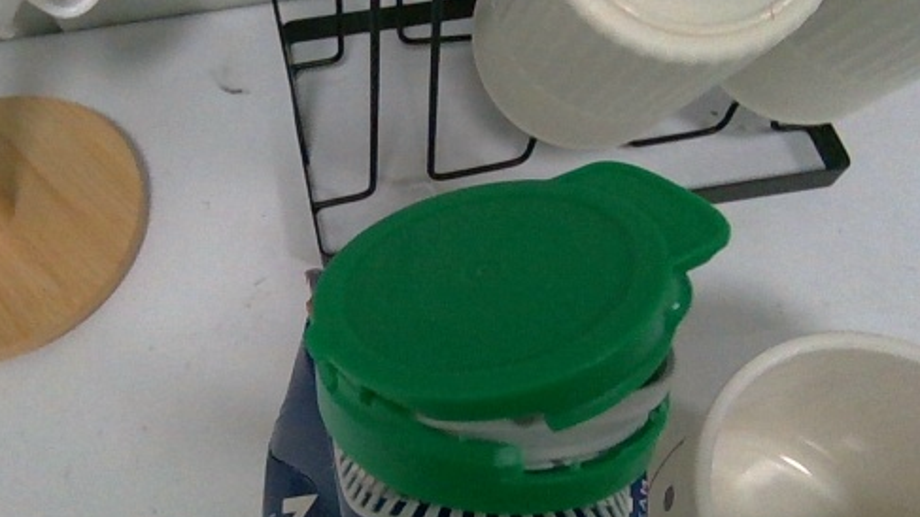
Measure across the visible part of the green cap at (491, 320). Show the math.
Physical size ≈ 3.1 cm
Edge pixels: (329, 264), (650, 375)
Apparent size = √((650 - 329)² + (375 - 264)²) = 340 px
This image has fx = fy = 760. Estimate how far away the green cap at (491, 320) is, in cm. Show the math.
Distance = focal length · physical size / apparent size = 760 · 3.1 / 340 = 6.9 cm
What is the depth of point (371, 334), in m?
0.066
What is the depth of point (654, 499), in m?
0.217
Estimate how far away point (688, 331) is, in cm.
29.1
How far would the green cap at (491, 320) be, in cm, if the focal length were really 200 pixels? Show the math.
Distance = focal length · physical size / apparent size = 200 · 3.1 / 340 = 1.8 cm
